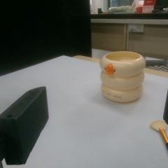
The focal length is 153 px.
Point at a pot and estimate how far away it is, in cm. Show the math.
Location: (122, 75)
Opposite edges: (100, 77), (143, 77)
Span in the image = 143 - 100 = 43 px
Actual span: about 9.7 cm
Distance from the camera = focal length * actual span / span in the image = 153 * 9.7 / 43 = 34.5 cm
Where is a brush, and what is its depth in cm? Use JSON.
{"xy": [164, 136], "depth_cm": 24.8}
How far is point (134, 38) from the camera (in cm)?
173.6
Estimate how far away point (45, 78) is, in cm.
51.1
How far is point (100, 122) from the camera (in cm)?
29.8
